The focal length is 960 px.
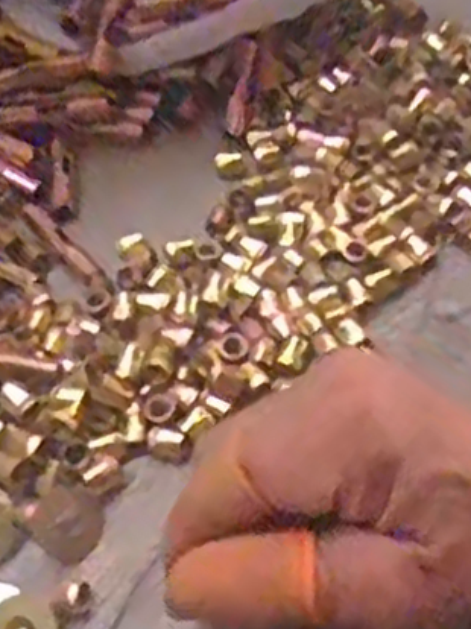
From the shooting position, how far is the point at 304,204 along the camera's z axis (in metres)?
0.36

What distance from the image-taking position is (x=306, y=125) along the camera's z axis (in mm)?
390

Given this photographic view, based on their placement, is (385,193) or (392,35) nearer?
(385,193)

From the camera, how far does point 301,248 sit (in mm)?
349

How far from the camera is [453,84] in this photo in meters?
0.39

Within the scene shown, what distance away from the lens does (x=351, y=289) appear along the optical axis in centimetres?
33.4

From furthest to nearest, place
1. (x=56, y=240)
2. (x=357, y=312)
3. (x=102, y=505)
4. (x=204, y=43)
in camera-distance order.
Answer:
1. (x=204, y=43)
2. (x=56, y=240)
3. (x=357, y=312)
4. (x=102, y=505)

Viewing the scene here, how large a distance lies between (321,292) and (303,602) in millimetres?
133

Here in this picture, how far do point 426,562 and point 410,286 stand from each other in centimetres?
13.3

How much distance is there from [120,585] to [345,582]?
81mm

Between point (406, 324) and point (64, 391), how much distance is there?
115 mm

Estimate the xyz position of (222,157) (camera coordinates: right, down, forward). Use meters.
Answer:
(-0.005, -0.062, 0.386)

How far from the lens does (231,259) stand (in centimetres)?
35.0

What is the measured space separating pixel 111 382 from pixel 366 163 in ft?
0.44

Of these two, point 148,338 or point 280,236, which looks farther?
point 280,236

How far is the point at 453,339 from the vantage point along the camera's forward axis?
32.1 centimetres

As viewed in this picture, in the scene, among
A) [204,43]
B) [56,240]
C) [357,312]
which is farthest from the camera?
[204,43]

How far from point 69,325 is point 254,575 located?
0.449 feet

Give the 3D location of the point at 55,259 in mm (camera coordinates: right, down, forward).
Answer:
(-65, -20, 361)

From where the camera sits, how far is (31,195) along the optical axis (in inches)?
15.08

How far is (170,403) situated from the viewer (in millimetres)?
312

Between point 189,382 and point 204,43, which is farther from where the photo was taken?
point 204,43

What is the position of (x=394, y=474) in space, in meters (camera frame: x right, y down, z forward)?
(0.037, 0.038, 0.222)
